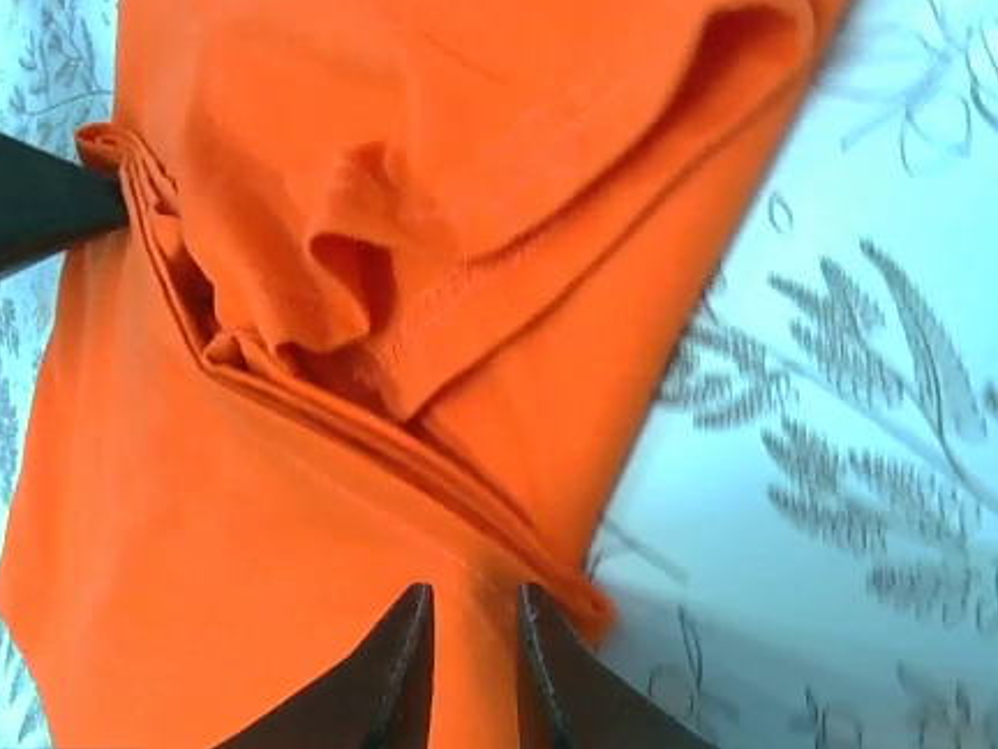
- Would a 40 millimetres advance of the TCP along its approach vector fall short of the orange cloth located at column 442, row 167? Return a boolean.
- True
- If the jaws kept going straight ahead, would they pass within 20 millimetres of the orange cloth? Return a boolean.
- False
